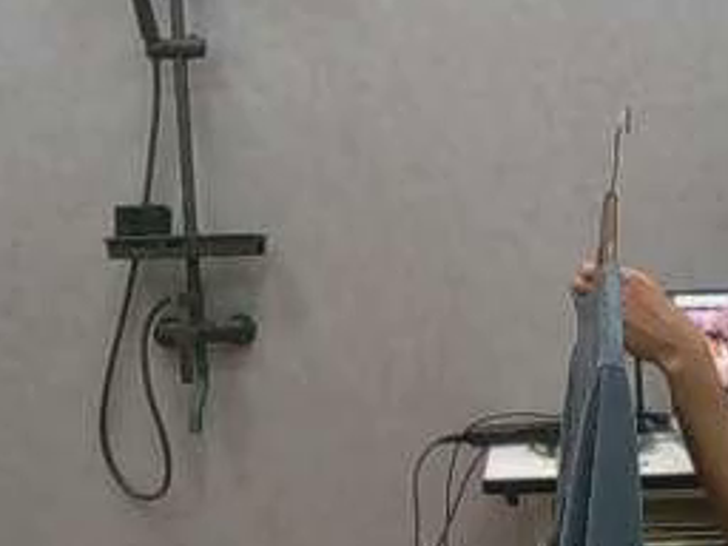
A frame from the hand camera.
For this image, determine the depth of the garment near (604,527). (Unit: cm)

89.2 centimeters

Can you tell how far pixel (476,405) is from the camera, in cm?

215.8 centimeters

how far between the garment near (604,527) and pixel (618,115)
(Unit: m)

1.262 meters

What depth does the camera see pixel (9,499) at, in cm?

232.6 centimeters

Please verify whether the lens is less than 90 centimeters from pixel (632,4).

no

